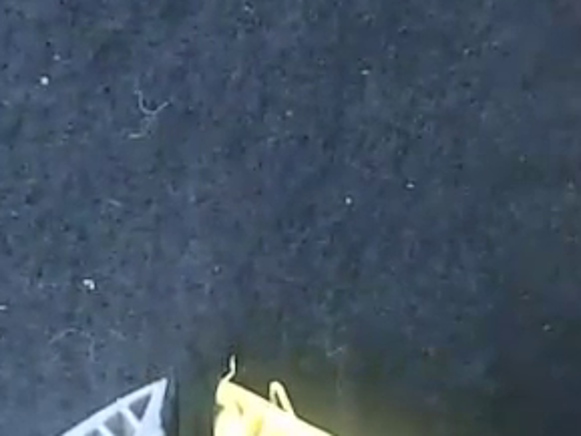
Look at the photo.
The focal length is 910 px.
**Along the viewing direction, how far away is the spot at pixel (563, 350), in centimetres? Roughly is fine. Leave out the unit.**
13

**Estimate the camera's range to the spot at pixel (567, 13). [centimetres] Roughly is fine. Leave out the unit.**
14

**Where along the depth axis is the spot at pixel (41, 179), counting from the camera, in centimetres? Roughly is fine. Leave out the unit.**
14

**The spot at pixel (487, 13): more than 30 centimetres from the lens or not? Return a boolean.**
False

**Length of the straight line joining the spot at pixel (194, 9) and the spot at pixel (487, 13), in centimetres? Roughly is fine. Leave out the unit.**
4

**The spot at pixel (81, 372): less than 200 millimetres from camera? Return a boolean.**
True

